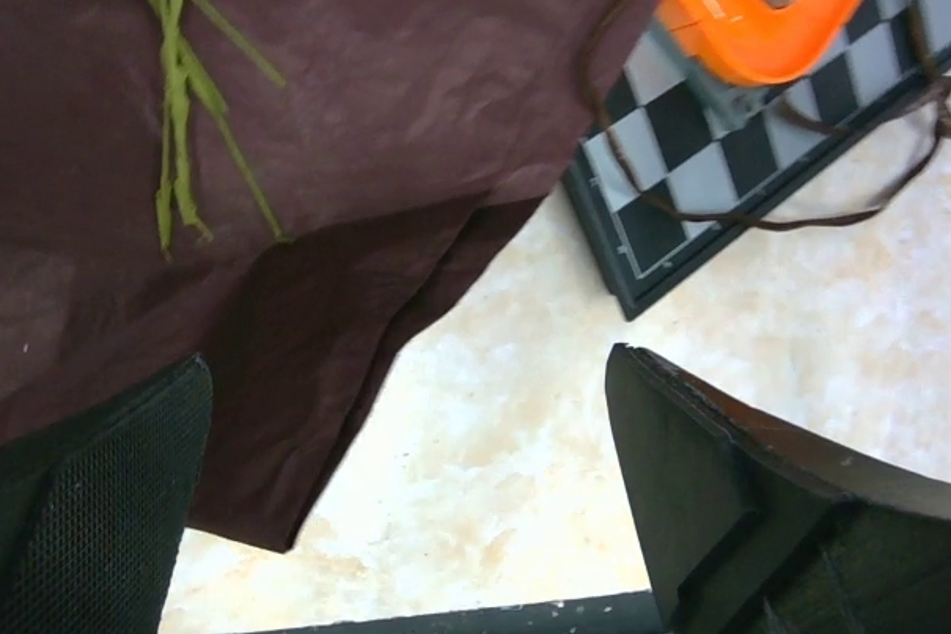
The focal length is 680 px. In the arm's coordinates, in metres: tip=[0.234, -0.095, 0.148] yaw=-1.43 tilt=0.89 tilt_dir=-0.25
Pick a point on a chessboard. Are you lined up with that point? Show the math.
Chessboard: at (712, 167)
Spot straight below the gripper: (275, 304)
Error right in the picture ≈ 0.211 m
Error up in the picture ≈ 0.060 m
Picture right, in the arm's axes = (cos(yaw), sin(yaw)) = (cos(-1.43), sin(-1.43)) = (0.140, -0.990)
Picture up, in the arm's axes = (-sin(yaw), cos(yaw)) = (0.990, 0.140)
Move = error right * picture right + error up * picture up = 0.211 * (0.140, -0.990) + 0.060 * (0.990, 0.140) = (0.089, -0.200) m
New position = tip + move = (0.234, -0.095) + (0.089, -0.200) = (0.323, -0.295) m
Length of the move = sqrt(0.089^2 + (-0.200)^2) = 0.219 m
Lined up (within 0.02 m)? 0.219 >= 0.02, so no
